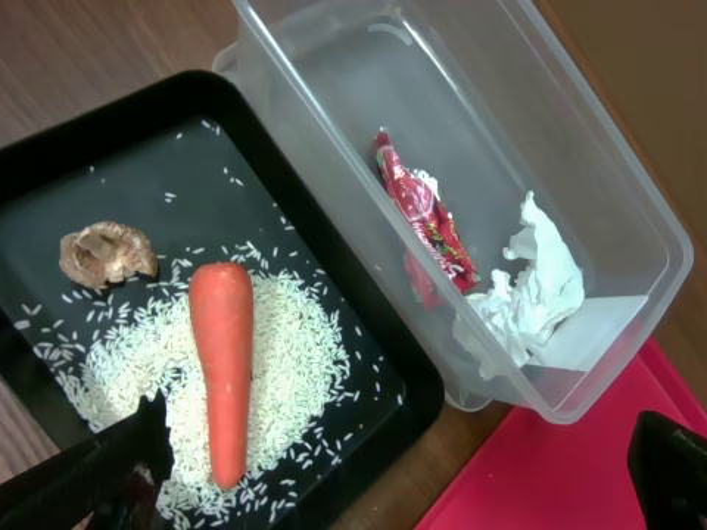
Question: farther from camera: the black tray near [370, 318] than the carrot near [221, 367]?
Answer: Yes

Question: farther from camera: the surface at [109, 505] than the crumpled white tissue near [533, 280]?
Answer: No

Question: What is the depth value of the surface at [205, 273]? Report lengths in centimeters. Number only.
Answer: 28.7

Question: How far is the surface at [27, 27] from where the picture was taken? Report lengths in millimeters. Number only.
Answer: 317

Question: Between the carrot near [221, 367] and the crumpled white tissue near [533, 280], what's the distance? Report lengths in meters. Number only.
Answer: 0.215

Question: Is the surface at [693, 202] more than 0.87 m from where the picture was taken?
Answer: No

